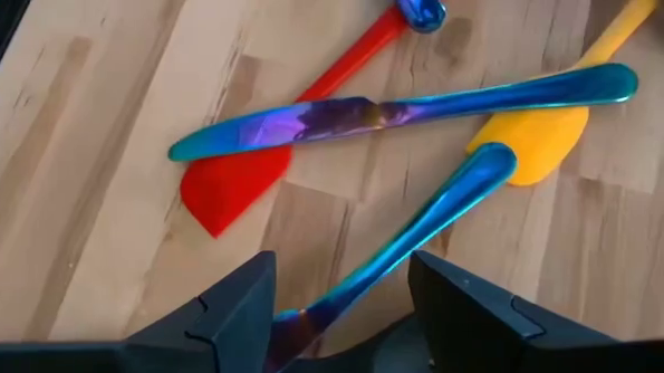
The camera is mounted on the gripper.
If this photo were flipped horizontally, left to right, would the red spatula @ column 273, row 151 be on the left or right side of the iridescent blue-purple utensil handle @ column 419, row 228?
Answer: right
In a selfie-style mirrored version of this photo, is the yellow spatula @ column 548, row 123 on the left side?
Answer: yes
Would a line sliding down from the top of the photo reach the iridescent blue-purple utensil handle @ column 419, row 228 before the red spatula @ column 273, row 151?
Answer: no
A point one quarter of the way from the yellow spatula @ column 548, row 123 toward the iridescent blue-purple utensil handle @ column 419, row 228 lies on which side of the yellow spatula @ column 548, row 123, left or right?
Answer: left
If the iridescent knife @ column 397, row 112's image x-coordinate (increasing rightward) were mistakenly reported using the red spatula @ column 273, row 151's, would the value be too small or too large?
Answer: too small
